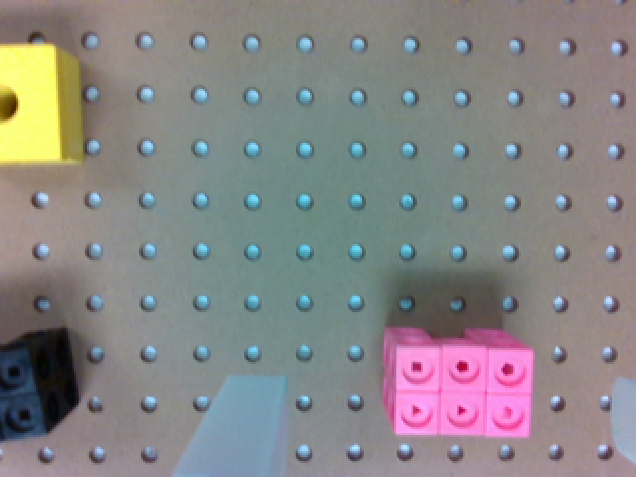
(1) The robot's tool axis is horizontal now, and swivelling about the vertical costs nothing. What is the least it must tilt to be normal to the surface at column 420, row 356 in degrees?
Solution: about 78 deg
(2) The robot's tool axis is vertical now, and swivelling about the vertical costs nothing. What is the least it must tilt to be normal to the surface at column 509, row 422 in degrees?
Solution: about 6 deg
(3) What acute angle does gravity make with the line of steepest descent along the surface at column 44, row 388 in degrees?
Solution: about 3 deg
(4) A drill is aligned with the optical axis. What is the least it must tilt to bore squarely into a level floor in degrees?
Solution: about 4 deg
